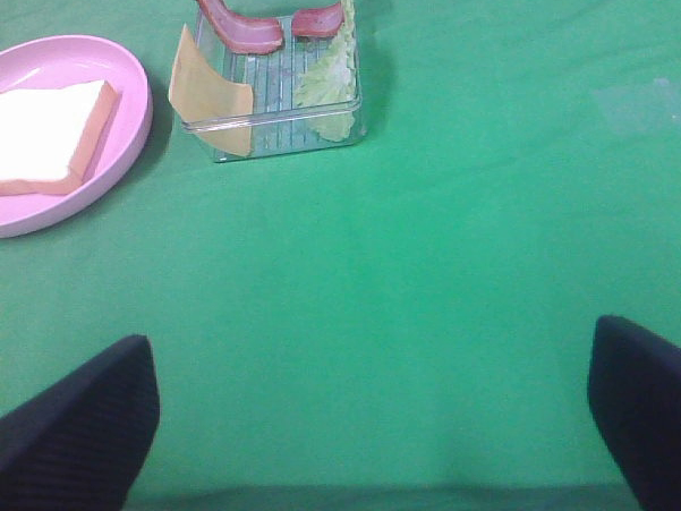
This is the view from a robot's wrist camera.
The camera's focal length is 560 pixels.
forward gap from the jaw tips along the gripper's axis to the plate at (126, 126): 37.1 centimetres
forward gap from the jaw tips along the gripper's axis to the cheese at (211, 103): 34.7 centimetres
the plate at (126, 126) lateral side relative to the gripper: Left
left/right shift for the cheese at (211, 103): Left by 11.1 centimetres
